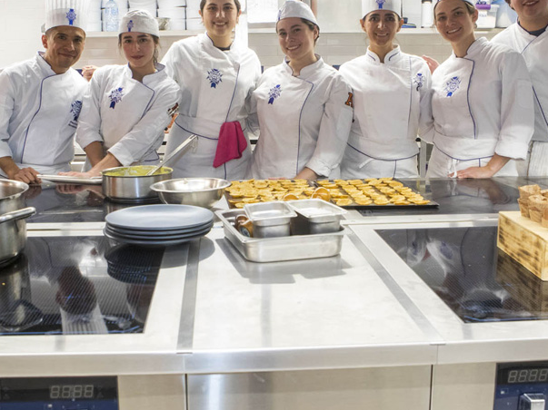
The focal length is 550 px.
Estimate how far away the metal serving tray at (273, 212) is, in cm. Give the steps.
Edges: (246, 215), (294, 211)
Actual span ≈ 11.3 cm
Span in the image = √((294 − 246)² + (215 − 211)²) = 48 px
Depth = focal length × actual span / span in the image = 550 × 11.3 / 48 = 129.5 cm
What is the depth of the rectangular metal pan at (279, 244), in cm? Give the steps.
Edges: (216, 215), (341, 241)
Actual span ≈ 28.1 cm
Span in the image = √((341 − 216)² + (241 − 215)²) = 128 px
Depth = focal length × actual span / span in the image = 550 × 28.1 / 128 = 120.7 cm
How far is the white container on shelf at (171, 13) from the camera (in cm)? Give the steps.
Edges: (157, 12), (185, 12)
Actual span ≈ 23.3 cm
Span in the image = 185 − 157 = 28 px
Depth = focal length × actual span / span in the image = 550 × 23.3 / 28 = 457.7 cm
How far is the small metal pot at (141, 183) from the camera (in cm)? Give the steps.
Edges: (101, 177), (171, 177)
Actual span ≈ 21.9 cm
Span in the image = 171 − 101 = 70 px
Depth = focal length × actual span / span in the image = 550 × 21.9 / 70 = 172.1 cm
